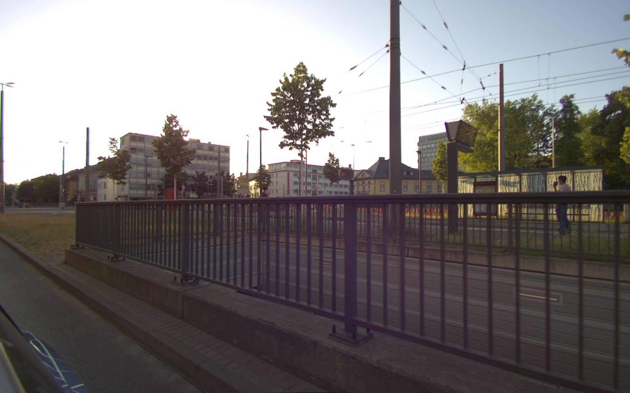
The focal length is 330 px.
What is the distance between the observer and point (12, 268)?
24.9 feet

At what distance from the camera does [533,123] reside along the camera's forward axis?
61314 millimetres

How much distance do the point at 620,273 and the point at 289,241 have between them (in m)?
7.42

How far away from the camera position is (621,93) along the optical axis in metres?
7.13

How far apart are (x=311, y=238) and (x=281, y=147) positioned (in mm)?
3799

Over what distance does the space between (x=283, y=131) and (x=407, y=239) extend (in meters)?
5.88

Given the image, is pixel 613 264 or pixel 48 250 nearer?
pixel 613 264

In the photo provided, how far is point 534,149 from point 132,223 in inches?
2928

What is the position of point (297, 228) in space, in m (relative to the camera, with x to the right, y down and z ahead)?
(-0.39, 0.99, 10.17)

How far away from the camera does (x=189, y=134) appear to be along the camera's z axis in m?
18.9

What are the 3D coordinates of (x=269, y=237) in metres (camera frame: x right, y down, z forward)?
(-1.36, 1.35, 10.83)

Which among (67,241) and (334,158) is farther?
(334,158)

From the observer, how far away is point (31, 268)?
761cm

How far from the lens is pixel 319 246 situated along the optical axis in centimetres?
926

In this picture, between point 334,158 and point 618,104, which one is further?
point 618,104

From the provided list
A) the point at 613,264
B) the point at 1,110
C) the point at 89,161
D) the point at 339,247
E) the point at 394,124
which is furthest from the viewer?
the point at 1,110

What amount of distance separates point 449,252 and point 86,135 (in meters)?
34.9

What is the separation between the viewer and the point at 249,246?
10.5 metres

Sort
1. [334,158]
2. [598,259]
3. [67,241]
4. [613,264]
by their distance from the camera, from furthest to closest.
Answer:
[334,158]
[67,241]
[598,259]
[613,264]

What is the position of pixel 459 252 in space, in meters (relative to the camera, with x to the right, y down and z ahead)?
(3.08, 1.15, 6.76)

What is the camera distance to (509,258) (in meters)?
6.04

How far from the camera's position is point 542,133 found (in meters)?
56.2

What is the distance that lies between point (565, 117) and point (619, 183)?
2528 inches
